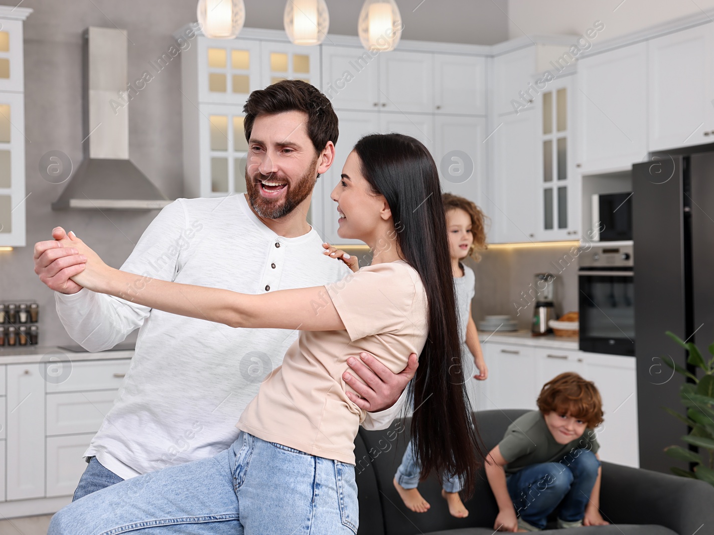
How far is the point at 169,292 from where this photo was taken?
1076 mm

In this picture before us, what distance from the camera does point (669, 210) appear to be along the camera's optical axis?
359cm

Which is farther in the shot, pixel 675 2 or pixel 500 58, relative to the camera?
pixel 500 58

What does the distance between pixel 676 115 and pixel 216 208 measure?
10.2ft

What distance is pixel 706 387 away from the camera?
9.19 ft

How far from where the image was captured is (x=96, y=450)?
1475 mm

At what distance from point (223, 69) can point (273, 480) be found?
3945 millimetres

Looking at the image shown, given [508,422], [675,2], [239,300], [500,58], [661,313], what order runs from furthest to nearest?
[500,58] → [675,2] → [661,313] → [508,422] → [239,300]

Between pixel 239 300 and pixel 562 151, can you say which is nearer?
pixel 239 300

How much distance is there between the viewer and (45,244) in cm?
110

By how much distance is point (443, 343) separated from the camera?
4.32ft

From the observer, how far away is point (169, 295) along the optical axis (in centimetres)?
107

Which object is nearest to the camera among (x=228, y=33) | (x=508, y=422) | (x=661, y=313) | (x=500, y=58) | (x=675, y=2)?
(x=228, y=33)

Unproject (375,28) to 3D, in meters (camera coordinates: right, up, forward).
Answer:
(0.07, 0.86, 2.62)

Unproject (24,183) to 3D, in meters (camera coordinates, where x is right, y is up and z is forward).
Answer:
(-1.97, 0.50, 4.31)

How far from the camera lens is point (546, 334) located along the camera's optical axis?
192 inches

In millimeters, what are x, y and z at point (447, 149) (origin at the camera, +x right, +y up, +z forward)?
(640, 840, 5164)

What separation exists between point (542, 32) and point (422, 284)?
464cm

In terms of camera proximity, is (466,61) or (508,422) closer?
(508,422)

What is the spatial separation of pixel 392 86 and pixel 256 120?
3.63 m

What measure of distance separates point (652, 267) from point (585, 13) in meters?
2.22

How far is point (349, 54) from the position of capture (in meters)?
4.89

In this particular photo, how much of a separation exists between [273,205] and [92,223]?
11.6 ft
